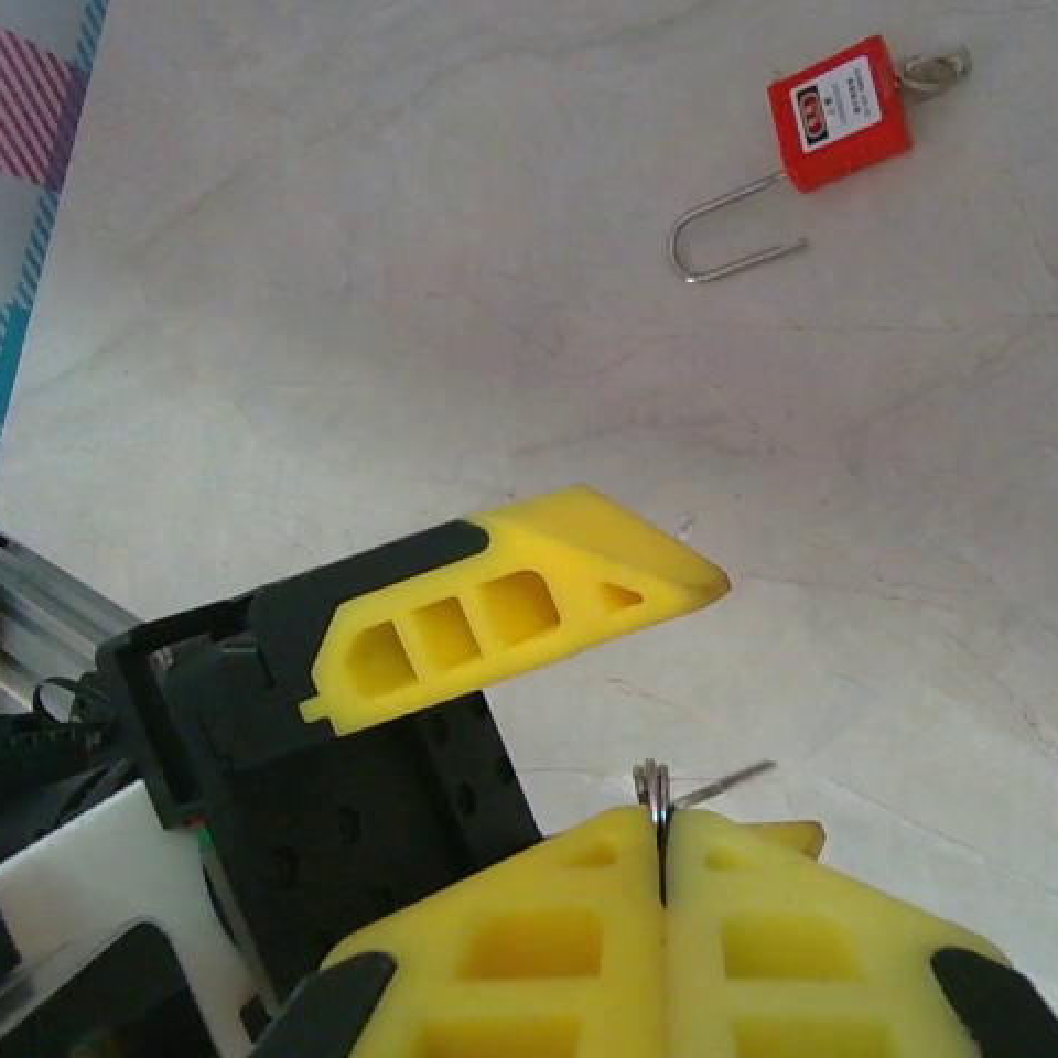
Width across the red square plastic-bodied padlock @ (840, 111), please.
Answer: around 4.5 centimetres
